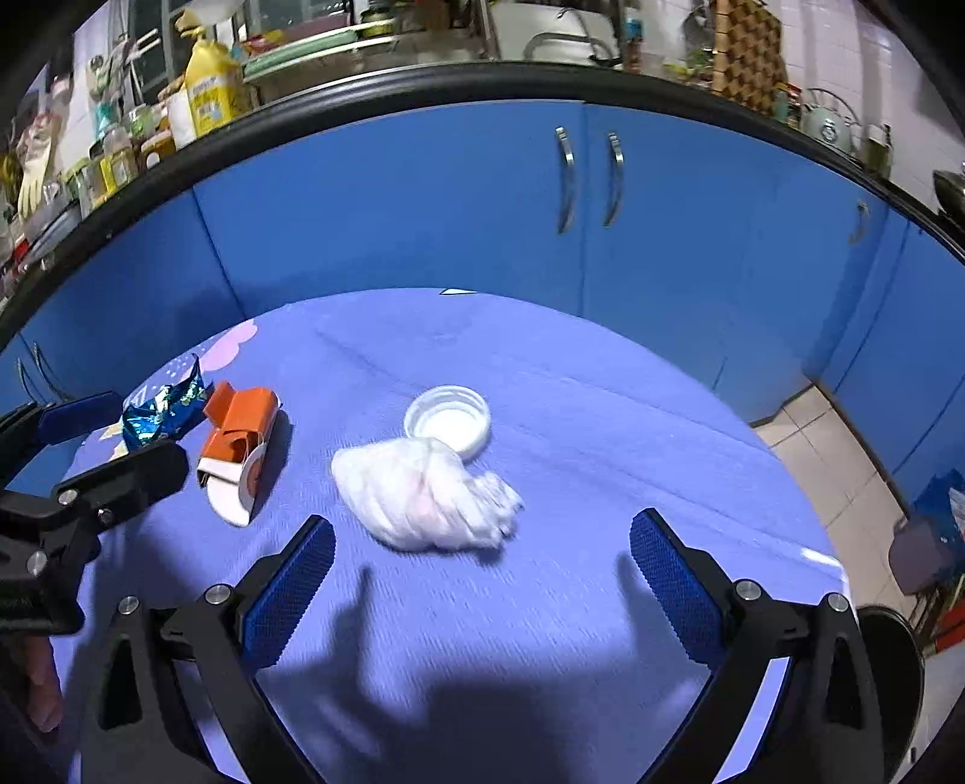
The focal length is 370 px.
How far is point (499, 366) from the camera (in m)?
0.211
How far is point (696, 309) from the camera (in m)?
0.491
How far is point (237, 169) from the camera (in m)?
0.215
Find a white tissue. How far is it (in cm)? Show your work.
Position in the image: (410, 491)
Edges: (425, 437), (427, 547)
Apparent size = √((427 - 425)² + (547 - 437)²) = 110 px
Real size ≈ 4.2 cm
Distance from the camera = focal length × real size / apparent size = 370 × 4.2 / 110 = 14.1 cm
